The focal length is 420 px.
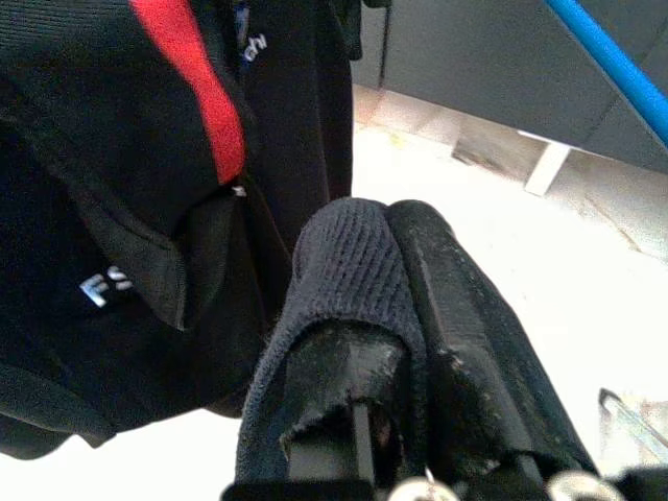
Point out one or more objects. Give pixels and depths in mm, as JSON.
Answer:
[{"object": "black cloth", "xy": [344, 271], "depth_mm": 63}]

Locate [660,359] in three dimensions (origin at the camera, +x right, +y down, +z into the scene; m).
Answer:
(0.571, 0.201, 0.734)

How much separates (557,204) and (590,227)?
0.257 ft

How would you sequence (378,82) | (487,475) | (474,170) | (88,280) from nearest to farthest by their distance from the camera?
(487,475) → (88,280) → (378,82) → (474,170)

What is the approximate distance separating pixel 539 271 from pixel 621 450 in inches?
12.74

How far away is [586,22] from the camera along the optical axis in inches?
7.46

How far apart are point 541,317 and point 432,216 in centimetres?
81.2

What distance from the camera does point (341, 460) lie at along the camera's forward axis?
0.212 feet

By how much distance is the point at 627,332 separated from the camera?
763 millimetres

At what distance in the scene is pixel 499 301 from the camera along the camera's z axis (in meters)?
0.065

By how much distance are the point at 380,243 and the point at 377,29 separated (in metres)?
0.764

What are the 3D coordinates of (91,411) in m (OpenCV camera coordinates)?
(-0.135, 0.093, 0.233)

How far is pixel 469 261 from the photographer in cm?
6.9

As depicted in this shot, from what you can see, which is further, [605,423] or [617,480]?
[605,423]

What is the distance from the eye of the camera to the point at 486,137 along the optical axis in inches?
39.92

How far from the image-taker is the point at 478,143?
3.300 ft

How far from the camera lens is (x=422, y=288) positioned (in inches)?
2.48

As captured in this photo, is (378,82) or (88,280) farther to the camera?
(378,82)
